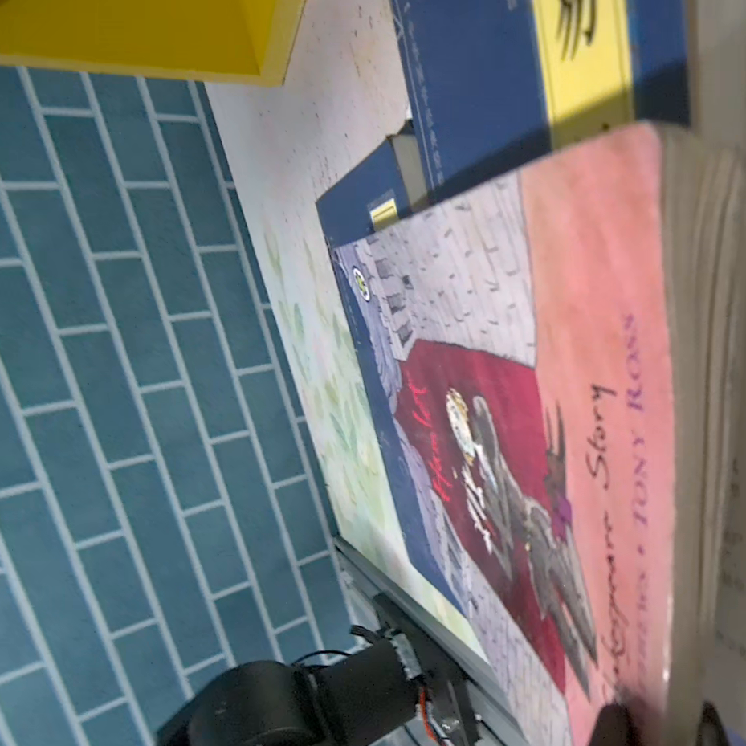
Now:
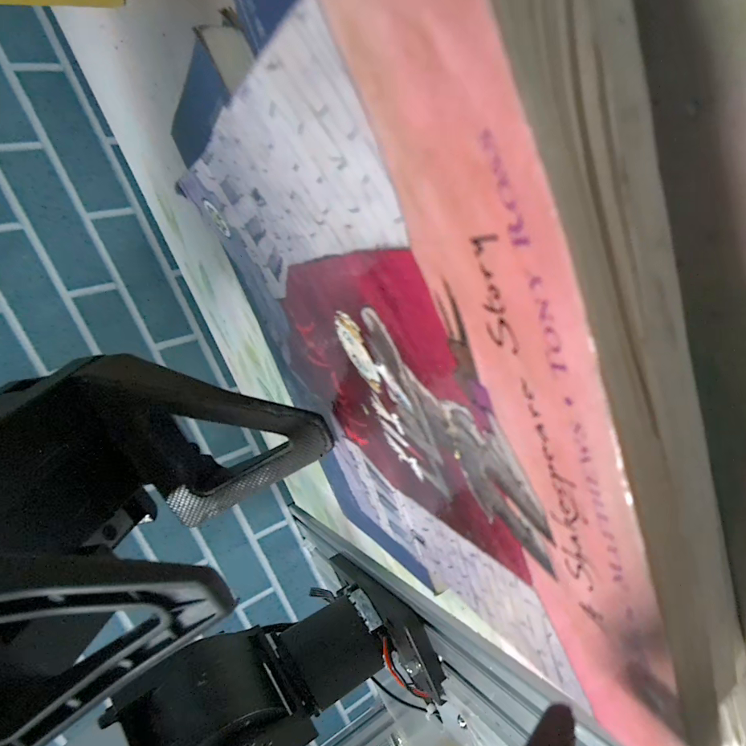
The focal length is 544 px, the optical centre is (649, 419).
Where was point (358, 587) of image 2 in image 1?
[401, 631]
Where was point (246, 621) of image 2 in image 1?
[278, 649]
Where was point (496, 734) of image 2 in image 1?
out of view
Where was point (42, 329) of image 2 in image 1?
[141, 348]
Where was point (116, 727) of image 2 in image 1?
out of view
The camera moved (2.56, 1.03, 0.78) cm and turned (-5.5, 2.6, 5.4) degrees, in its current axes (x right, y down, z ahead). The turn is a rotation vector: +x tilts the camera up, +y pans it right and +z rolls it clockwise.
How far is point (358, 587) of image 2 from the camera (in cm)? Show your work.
Same point in image 1: (401, 631)
Lens distortion: small, but non-square pixels can throw off triangulation
Estimated depth ≈ 42.2 cm
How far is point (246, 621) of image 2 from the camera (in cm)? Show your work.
Same point in image 1: (278, 649)
Lens distortion: small, but non-square pixels can throw off triangulation
Estimated depth ≈ 62.2 cm
